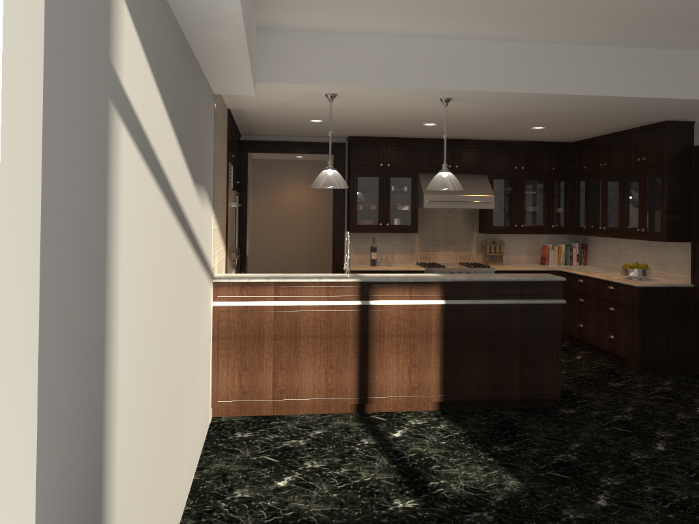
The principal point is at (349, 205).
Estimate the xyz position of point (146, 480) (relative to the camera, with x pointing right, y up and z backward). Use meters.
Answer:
(-0.76, -1.03, -2.25)

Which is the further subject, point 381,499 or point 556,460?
point 556,460

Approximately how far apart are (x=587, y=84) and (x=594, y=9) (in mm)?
982

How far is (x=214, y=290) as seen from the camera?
4.62 meters

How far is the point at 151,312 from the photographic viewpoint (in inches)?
90.2

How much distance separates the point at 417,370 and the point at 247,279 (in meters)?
1.54

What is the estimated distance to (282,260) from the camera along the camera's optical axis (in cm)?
1149

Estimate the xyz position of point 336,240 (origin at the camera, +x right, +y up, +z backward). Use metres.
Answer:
(-0.17, -0.47, -8.06)

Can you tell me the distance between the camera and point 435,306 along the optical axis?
4.84 m

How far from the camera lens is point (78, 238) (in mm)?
1428

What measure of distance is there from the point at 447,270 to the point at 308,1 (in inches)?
175

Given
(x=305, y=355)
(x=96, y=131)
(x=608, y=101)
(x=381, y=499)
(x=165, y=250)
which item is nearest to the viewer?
(x=96, y=131)

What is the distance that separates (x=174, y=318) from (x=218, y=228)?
7.16ft

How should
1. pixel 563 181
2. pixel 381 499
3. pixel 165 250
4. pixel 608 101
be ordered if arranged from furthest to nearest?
pixel 563 181, pixel 608 101, pixel 381 499, pixel 165 250

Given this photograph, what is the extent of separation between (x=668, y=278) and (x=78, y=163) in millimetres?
6703

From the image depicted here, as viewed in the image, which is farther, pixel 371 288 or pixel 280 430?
pixel 371 288

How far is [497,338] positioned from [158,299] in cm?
324

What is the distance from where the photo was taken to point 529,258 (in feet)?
27.6

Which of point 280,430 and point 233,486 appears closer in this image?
point 233,486

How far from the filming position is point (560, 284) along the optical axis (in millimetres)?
4972

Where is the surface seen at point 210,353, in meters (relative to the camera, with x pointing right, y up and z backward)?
(-1.04, -1.12, -4.53)

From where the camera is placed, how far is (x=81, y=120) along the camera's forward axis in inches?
56.6

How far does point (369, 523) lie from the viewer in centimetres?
312
